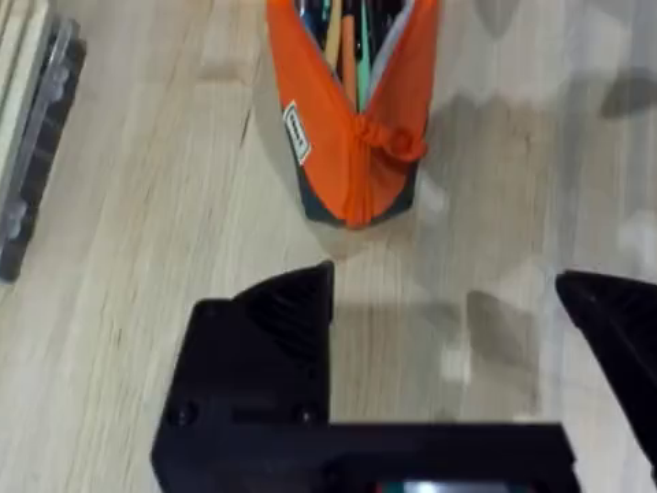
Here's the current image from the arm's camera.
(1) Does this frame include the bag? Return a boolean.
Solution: True
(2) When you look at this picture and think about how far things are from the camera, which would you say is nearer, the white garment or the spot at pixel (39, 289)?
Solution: I'd need a view that shows the white garment, and this one doesn't.
